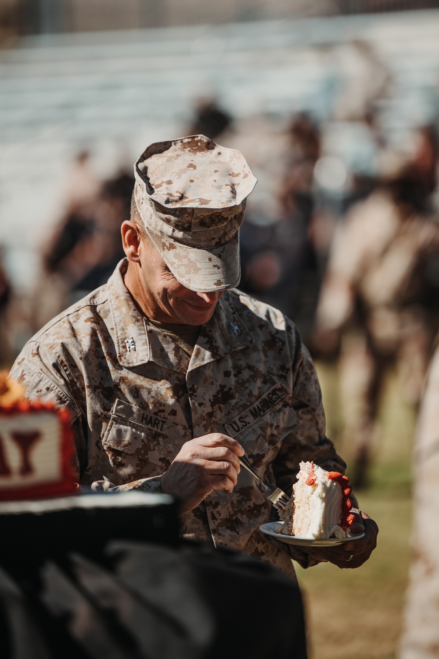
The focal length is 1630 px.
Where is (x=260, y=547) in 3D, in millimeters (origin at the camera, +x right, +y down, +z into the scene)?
(138, 725, 5418)

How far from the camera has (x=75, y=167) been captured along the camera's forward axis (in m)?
25.6

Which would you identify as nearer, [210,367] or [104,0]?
[210,367]

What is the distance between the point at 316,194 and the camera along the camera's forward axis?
2434 cm

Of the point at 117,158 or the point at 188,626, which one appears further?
the point at 117,158

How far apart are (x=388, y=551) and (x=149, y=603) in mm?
9851

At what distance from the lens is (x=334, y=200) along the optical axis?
24.2 metres

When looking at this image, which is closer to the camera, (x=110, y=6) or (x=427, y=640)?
(x=427, y=640)

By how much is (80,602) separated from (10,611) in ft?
0.45

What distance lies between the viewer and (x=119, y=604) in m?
2.87

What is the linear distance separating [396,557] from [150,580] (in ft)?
31.4

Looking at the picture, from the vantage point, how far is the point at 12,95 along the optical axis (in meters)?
40.5

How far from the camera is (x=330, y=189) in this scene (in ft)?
80.7

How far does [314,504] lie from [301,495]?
0.49 ft

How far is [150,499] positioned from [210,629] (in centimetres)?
57

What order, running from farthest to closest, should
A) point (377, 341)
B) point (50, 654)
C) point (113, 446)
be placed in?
point (377, 341) → point (113, 446) → point (50, 654)

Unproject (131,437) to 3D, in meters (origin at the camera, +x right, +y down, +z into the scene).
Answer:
(-0.27, 0.33, 5.03)

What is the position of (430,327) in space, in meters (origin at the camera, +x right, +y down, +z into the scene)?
(2.28, -0.02, 17.59)

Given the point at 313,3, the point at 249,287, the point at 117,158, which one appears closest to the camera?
the point at 249,287

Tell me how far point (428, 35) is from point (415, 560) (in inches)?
1170

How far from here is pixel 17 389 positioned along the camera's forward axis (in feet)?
11.3

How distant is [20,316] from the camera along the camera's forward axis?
24.9 meters

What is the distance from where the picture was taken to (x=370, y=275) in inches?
674
